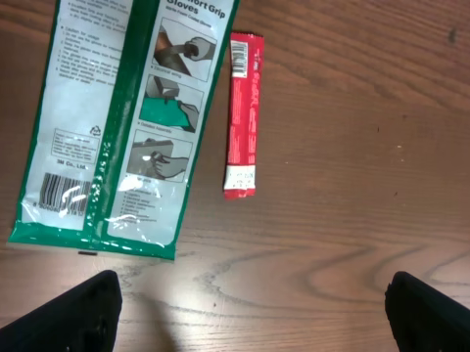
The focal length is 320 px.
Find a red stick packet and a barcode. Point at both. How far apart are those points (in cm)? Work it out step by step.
Red stick packet: pixel (247, 43), depth ≈ 29.3 cm
Barcode: pixel (65, 192), depth ≈ 26.5 cm
Gap across the image ≈ 20.4 cm
Depth gap = 29.3 − 26.5 = 2.8 cm
Total distance = √(gap across the image² + depth gap²) = √(20.4² + 2.8²) = 20.6 cm
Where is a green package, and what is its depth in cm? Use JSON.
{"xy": [136, 49], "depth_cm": 25.9}
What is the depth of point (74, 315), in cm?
7.2
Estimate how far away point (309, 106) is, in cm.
33.2
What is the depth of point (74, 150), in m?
0.26
